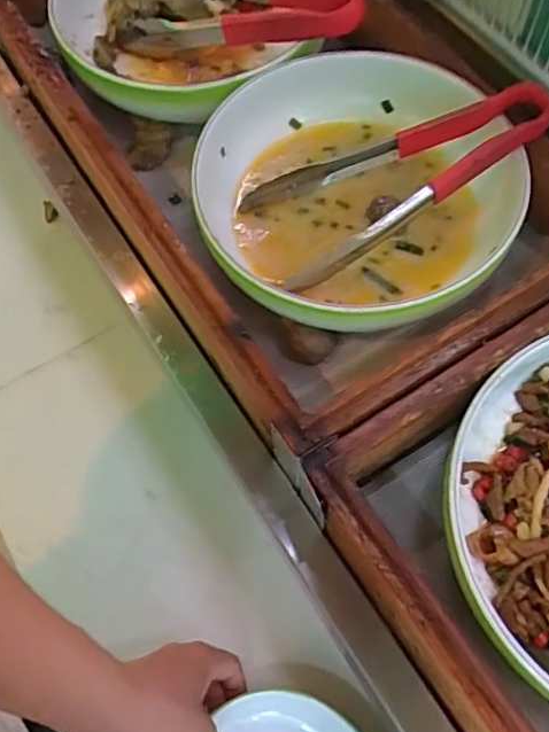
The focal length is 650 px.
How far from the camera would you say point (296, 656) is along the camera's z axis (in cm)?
51.4

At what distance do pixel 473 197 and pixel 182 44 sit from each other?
0.934ft

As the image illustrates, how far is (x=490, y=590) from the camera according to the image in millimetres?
388

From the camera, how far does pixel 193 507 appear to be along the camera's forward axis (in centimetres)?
58.1

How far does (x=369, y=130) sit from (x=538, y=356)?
244mm

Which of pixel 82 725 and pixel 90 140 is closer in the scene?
pixel 82 725

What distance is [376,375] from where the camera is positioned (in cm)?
40.0

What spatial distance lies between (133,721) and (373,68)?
502 mm

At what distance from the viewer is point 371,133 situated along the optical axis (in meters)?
0.54

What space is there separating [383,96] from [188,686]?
47.0cm

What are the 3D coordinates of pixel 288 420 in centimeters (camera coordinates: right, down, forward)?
(0.9, 3.4, 39.9)

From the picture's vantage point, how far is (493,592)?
1.270ft

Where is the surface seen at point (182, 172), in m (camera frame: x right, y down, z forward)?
(-0.080, -0.168, 0.565)

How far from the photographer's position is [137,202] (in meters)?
0.48

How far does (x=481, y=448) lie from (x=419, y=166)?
23.5cm

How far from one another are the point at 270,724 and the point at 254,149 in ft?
1.48

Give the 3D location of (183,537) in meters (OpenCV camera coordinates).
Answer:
(-0.081, 0.152, 0.569)

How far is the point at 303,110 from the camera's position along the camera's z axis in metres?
0.53

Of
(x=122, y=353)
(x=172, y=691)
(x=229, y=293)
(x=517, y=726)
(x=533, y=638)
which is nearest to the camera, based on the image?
(x=517, y=726)

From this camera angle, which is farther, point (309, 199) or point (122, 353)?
point (122, 353)

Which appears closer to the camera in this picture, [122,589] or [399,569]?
[399,569]

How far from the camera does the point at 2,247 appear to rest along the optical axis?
0.70 meters

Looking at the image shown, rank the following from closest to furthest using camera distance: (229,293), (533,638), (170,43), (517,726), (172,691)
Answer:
(517,726), (533,638), (172,691), (229,293), (170,43)
